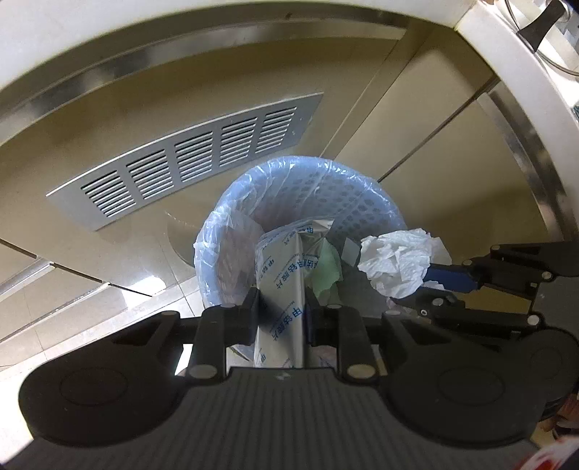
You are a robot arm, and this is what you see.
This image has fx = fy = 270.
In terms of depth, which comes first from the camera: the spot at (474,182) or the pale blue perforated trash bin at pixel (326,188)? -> The spot at (474,182) is closer.
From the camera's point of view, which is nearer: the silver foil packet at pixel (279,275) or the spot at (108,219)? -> The closer one is the silver foil packet at pixel (279,275).
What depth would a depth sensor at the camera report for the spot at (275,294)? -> Its depth is about 5.4 inches.
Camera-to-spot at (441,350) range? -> About 2.4 inches from the camera.
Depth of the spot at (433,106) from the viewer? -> The depth is 8.5 inches.
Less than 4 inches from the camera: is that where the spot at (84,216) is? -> no
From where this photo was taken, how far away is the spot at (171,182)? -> Close to 8.7 inches.
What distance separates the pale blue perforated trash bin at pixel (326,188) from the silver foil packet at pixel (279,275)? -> It comes to 8.3 inches.
